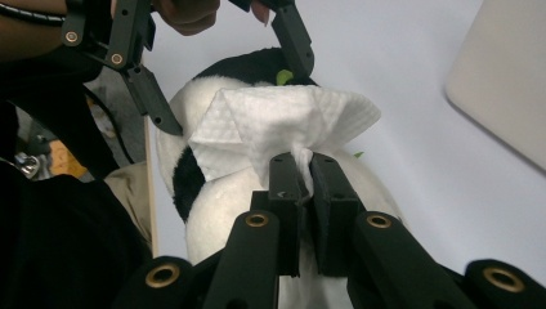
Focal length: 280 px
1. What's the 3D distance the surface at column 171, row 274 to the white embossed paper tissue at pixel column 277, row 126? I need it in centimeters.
5.9
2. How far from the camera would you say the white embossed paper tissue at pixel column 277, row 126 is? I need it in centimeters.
9.9
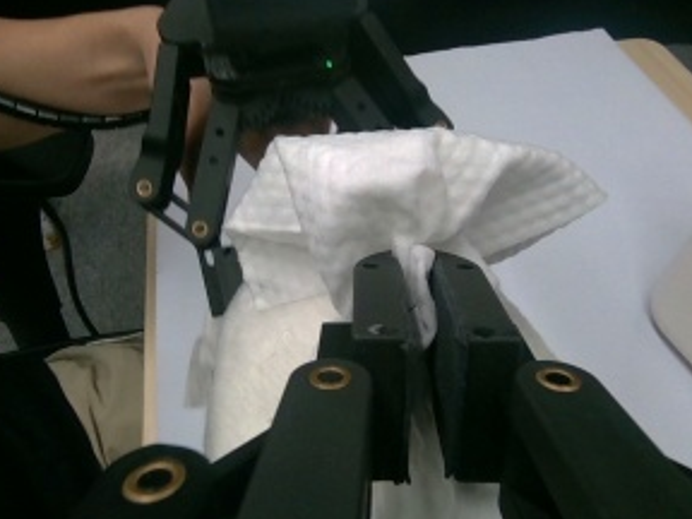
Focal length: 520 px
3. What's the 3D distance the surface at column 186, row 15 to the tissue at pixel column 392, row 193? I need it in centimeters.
12.8
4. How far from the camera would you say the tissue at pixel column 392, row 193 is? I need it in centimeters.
9.9
